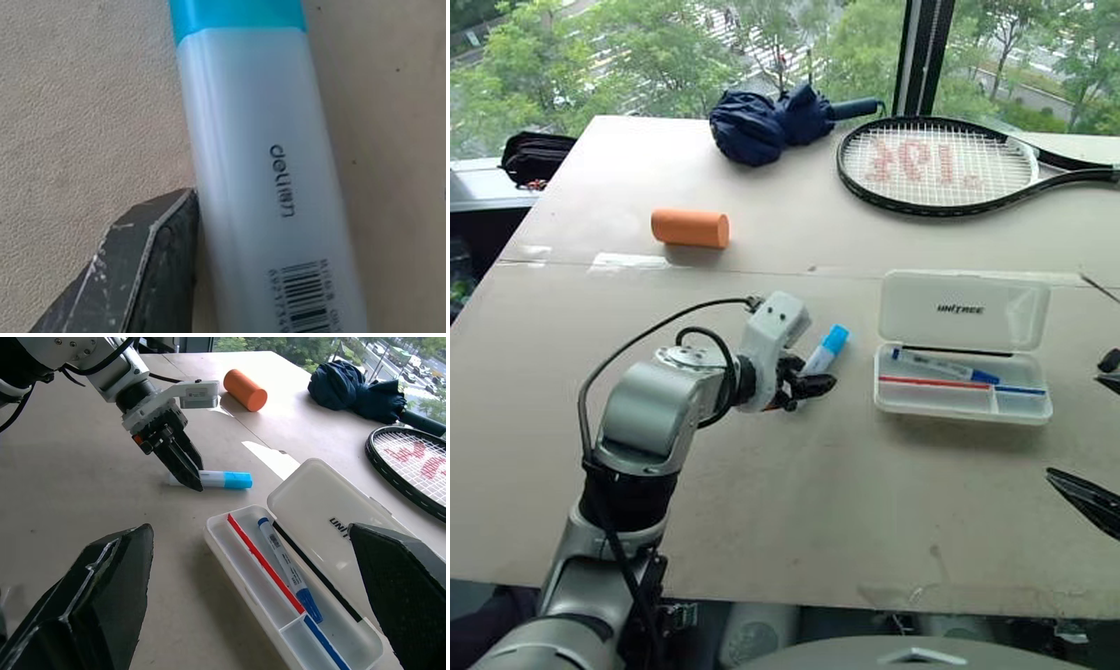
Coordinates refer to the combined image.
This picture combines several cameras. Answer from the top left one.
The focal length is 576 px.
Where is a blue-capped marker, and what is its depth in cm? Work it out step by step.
Pixel: (259, 190)
Edges: (199, 184), (334, 162)
Size in pixels = sqrt((334 - 199)^2 + (184 - 162)^2) = 137 px
Actual size: about 2.4 cm
Depth = focal length * actual size / size in pixels = 576 * 2.4 / 137 = 10.1 cm
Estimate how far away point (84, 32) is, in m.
0.111
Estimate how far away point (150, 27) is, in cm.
11.4
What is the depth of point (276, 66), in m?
0.103
